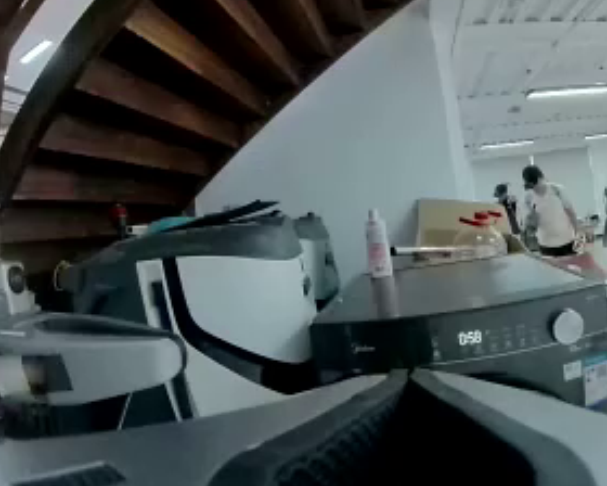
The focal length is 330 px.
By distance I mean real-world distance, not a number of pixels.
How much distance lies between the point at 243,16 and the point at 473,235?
1.42 m

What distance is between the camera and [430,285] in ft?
2.63

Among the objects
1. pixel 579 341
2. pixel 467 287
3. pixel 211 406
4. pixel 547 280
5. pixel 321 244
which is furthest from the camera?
pixel 321 244

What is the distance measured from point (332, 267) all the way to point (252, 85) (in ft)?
3.83

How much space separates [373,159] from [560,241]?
2.15 meters

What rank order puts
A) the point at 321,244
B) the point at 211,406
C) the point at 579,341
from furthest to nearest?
the point at 321,244, the point at 211,406, the point at 579,341

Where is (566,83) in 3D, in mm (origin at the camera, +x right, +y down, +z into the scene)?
(3317, -2105, 3027)

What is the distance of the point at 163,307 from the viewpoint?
0.84 m

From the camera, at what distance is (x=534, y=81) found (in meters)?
3.17

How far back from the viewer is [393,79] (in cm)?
189.5

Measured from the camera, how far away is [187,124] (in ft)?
5.40

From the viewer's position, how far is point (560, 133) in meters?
3.75

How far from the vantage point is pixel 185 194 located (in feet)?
7.52

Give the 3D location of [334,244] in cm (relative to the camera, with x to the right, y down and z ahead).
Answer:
(19.5, 0.8, 209.5)

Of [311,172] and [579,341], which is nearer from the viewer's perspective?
[579,341]

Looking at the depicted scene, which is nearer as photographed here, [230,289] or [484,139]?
[230,289]

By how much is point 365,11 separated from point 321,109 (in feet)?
2.37

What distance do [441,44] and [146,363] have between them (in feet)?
8.34

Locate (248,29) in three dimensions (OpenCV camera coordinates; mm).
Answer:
(-302, -953, 1367)

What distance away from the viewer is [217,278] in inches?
33.37

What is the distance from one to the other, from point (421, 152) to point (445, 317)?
161.3cm

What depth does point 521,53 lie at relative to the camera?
2533mm

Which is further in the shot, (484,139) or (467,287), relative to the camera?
(484,139)
